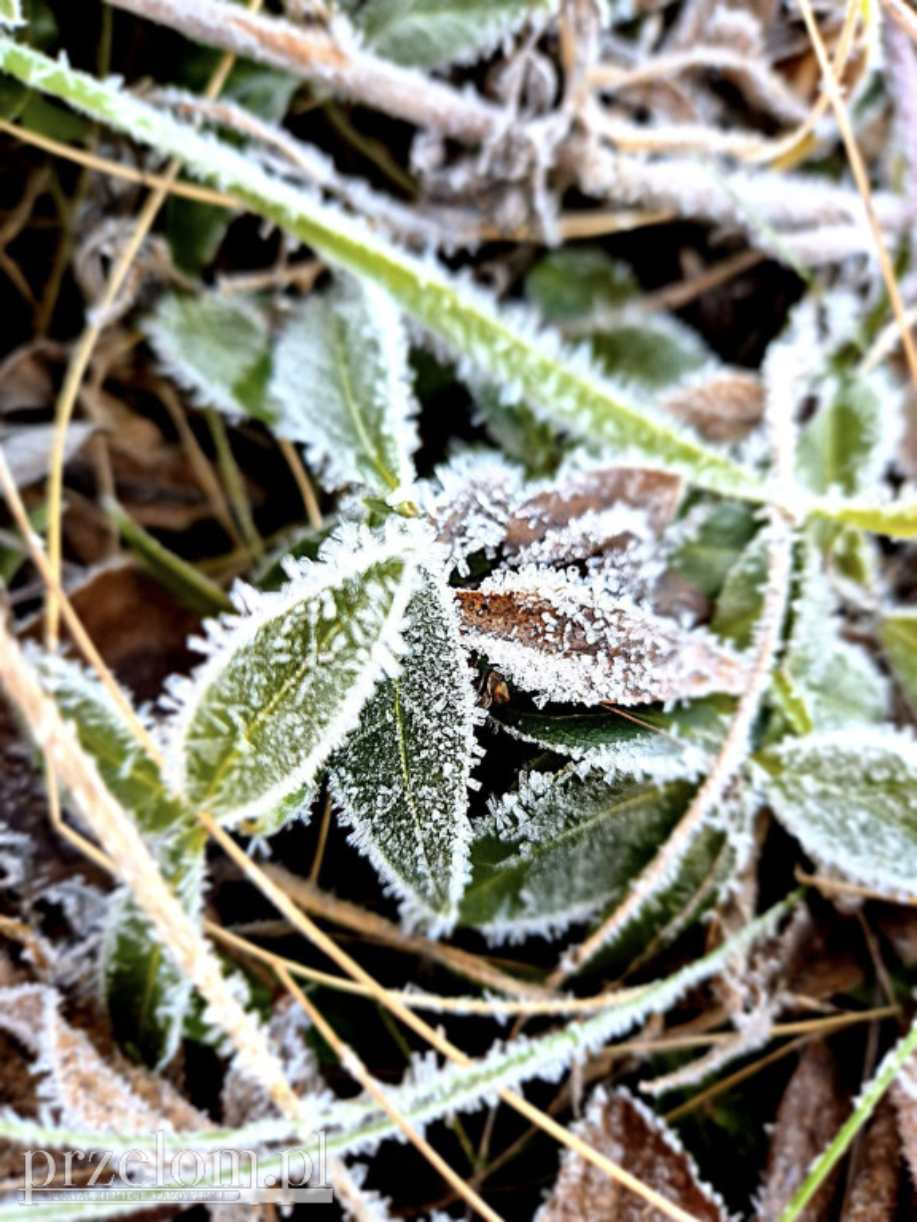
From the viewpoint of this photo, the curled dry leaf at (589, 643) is 17.5 centimeters away.
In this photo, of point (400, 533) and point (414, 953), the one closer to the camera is point (400, 533).
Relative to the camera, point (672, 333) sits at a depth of 24.7 centimeters.
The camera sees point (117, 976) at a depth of 20.5 centimeters.
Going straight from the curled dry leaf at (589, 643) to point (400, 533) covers 2.3 centimeters.
